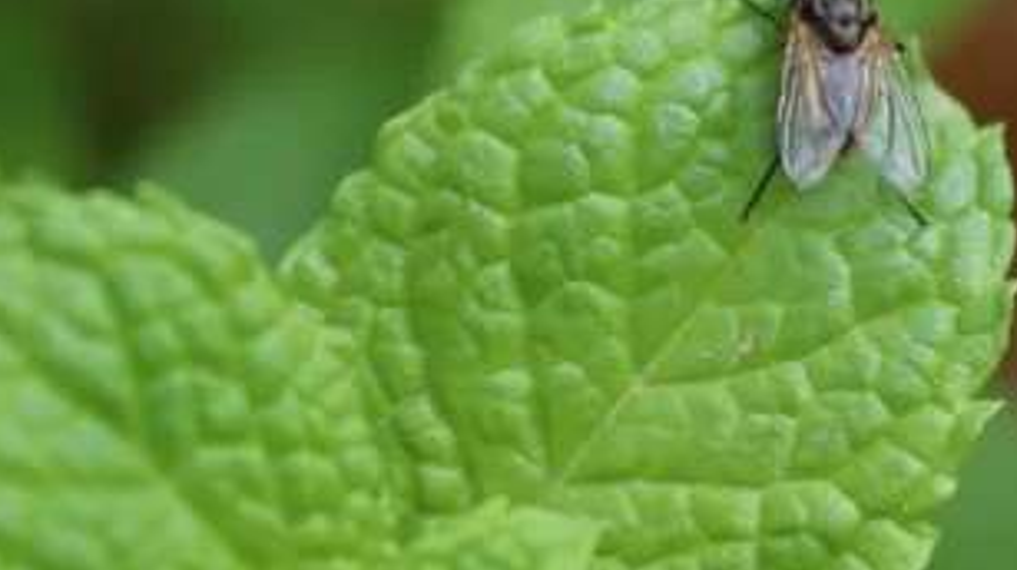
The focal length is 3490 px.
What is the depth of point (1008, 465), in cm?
14.2
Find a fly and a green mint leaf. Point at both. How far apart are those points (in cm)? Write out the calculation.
Fly: pixel (843, 77), depth ≈ 10.1 cm
Green mint leaf: pixel (677, 326), depth ≈ 9.7 cm
Difference in the image plane ≈ 0.8 cm
Depth difference = 10.1 − 9.7 = 0.4 cm
Straight-line distance = √(difference in the image plane² + depth difference²) = √(0.8² + 0.4²) = 0.9 cm
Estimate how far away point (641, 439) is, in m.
0.097
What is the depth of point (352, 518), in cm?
9.4
